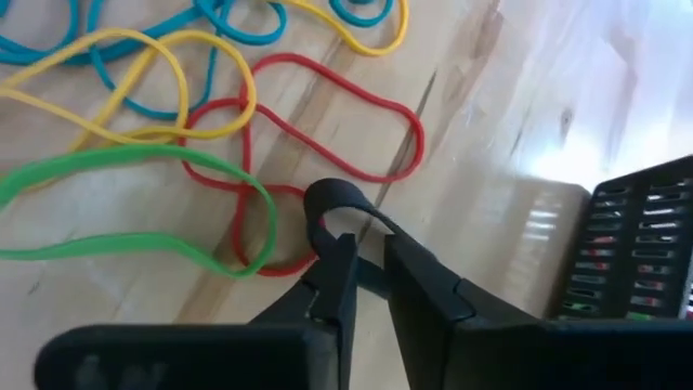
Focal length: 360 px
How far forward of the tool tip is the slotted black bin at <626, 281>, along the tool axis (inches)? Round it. 1 inch
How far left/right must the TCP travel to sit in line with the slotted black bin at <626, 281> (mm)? Right: 107 millimetres
